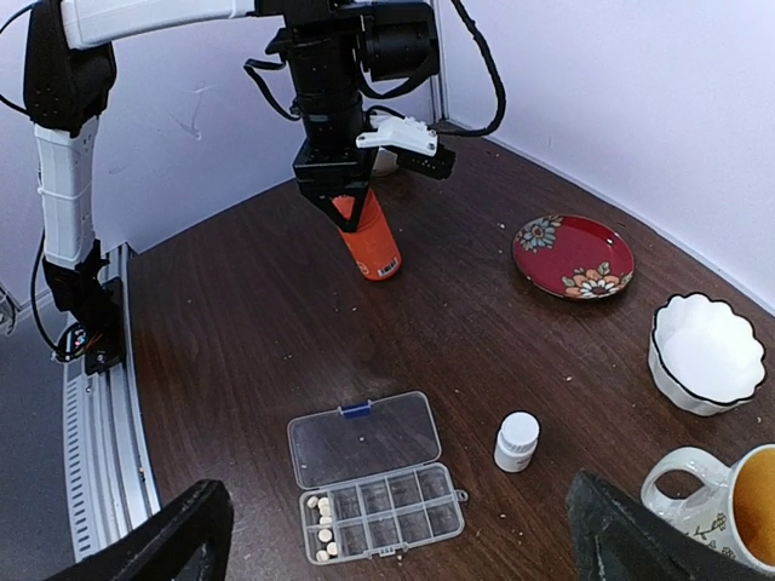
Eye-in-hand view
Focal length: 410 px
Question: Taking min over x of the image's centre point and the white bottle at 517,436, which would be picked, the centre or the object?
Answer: The centre.

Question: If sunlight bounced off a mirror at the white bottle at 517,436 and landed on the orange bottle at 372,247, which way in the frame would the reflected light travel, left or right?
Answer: Left.

